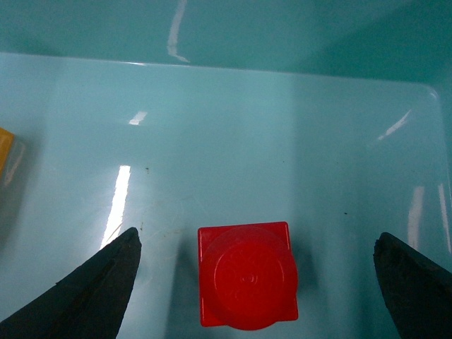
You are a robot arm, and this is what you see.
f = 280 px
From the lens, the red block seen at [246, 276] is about 73 mm away.
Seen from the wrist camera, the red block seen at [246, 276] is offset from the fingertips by 5 mm to the left.
